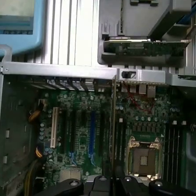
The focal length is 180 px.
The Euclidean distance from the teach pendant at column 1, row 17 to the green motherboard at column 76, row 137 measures 0.313 m.
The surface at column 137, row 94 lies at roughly 0.389 m from the camera.
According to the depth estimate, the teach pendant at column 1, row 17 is 0.381 m from the camera.
